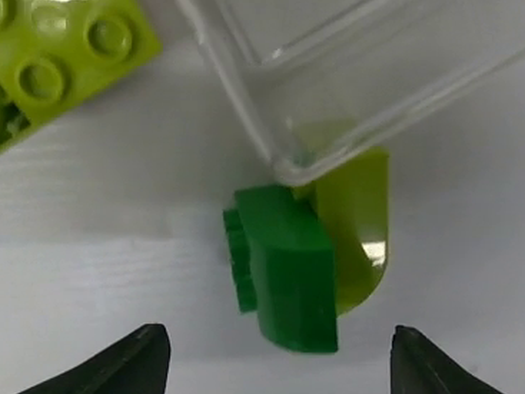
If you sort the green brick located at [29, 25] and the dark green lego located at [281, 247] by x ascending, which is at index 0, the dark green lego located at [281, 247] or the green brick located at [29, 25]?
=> the green brick
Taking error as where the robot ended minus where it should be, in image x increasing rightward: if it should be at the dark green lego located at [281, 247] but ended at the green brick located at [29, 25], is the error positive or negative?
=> negative
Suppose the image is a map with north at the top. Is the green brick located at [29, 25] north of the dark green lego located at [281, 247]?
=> yes
